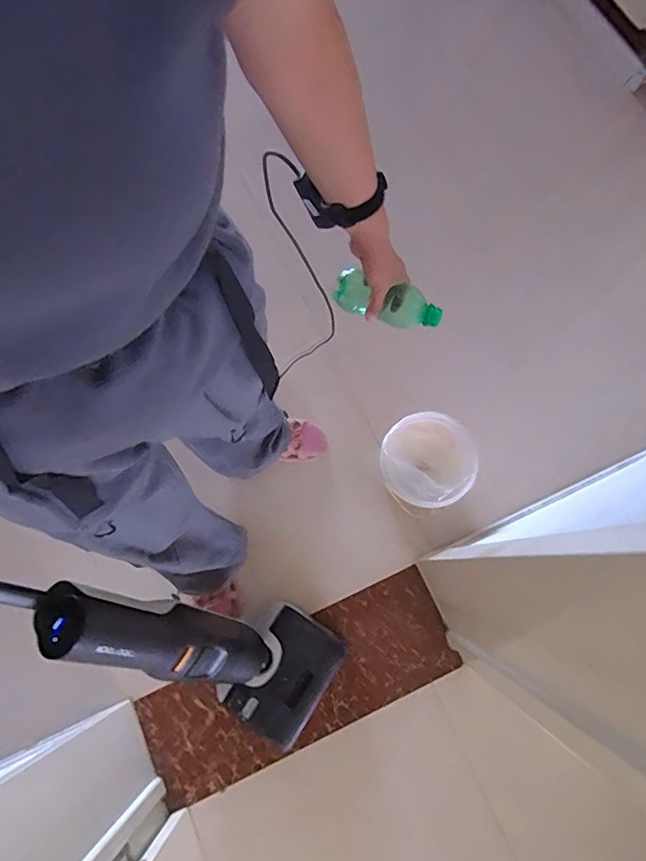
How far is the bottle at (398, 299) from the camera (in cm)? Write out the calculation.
Edge pixels: (336, 284), (442, 318)
Real size ~ 16.0 cm
Size in the image = sqrt((442 - 336)**2 + (318 - 284)**2) = 111 px
Focal length ~ 500 px
Depth = focal length * real size / size in the image = 500 * 16.0 / 111 = 72.1 cm
